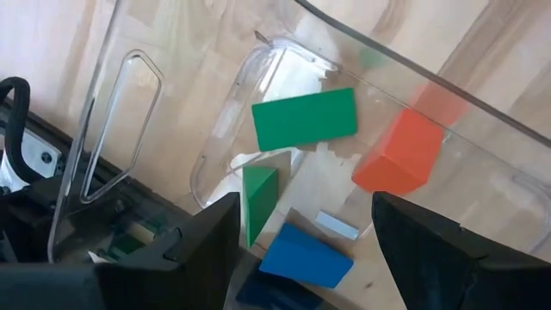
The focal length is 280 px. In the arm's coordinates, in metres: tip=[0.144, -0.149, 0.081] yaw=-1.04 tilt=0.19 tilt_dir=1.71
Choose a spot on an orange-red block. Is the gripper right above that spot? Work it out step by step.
Orange-red block: at (398, 155)
Where the gripper would land: (316, 148)
Error right in the picture ≈ 0.048 m
Error up in the picture ≈ 0.005 m (measured parallel to the ground, though from here the point appears below the landing spot)
Picture right, in the arm's axes = (cos(yaw), sin(yaw)) = (cos(-1.04), sin(-1.04)) = (0.506, -0.862)
Picture up, in the arm's axes = (-sin(yaw), cos(yaw)) = (0.862, 0.506)
Move = error right · picture right + error up · picture up = 0.048 · (0.506, -0.862) + 0.005 · (0.862, 0.506) = (0.029, -0.039) m
New position = tip + move = (0.144, -0.149) + (0.029, -0.039) = (0.173, -0.188) m
Length of the move = √(0.029² + (-0.039)²) = 0.049 m
Lined up (within 0.02 m)? 0.049 ≥ 0.02, so no
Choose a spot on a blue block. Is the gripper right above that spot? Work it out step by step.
Blue block: at (303, 257)
Where the gripper would land: (316, 148)
Error right in the picture ≈ -0.007 m
Error up in the picture ≈ -0.084 m
Picture right, in the arm's axes = (cos(yaw), sin(yaw)) = (cos(-1.04), sin(-1.04)) = (0.506, -0.862)
Picture up, in the arm's axes = (-sin(yaw), cos(yaw)) = (0.862, 0.506)
Move = error right · picture right + error up · picture up = -0.007 · (0.506, -0.862) + (-0.084) · (0.862, 0.506) = (-0.076, -0.036) m
New position = tip + move = (0.144, -0.149) + (-0.076, -0.036) = (0.068, -0.185) m
Length of the move = √((-0.076)² + (-0.036)²) = 0.084 m
Lined up (within 0.02 m)? 0.084 ≥ 0.02, so no
